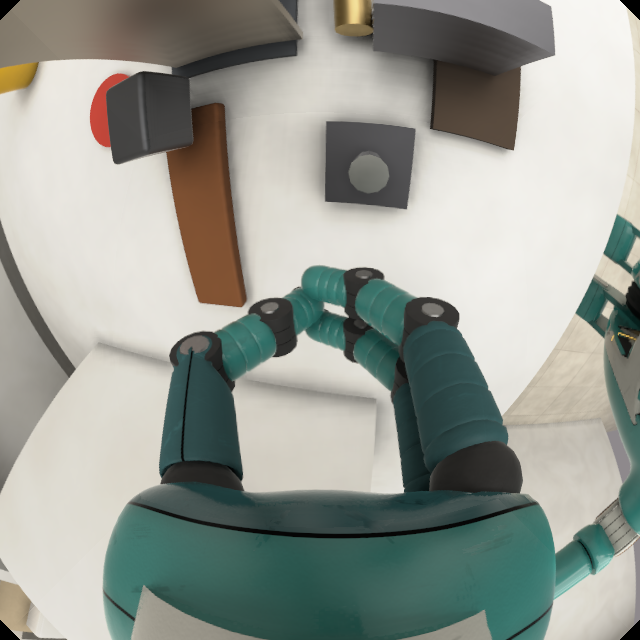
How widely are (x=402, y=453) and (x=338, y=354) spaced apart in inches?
8.22

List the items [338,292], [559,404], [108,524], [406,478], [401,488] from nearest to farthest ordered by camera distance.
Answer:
[406,478]
[338,292]
[108,524]
[401,488]
[559,404]

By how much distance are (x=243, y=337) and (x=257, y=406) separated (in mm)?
241

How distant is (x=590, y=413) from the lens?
1624 millimetres

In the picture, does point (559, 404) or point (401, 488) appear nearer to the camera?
point (401, 488)

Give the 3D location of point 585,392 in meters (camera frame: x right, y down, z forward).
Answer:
(2.394, 0.654, 1.454)

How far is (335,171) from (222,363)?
13.2 cm

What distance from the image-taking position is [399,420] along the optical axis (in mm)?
77

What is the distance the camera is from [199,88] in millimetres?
130

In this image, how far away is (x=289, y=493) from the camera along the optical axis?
36 millimetres

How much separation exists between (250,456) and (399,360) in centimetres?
23.4

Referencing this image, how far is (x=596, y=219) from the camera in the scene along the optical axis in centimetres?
12.7

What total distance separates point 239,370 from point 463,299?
0.653 feet

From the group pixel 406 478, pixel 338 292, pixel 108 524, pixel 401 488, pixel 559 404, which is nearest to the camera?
pixel 406 478

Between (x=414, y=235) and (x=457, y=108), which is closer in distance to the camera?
(x=457, y=108)

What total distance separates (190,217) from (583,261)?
0.35 metres

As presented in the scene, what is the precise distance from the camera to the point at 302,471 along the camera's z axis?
24.3 cm

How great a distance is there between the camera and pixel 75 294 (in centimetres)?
30.8

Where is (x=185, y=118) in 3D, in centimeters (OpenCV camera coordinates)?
(-8.4, -12.6, 11.7)

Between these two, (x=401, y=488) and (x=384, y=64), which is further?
(x=401, y=488)

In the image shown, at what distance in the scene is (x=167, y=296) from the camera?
0.27 m

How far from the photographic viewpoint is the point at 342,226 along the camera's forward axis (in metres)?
0.19

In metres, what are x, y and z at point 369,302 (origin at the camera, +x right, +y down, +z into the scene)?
(0.017, -0.006, 0.090)
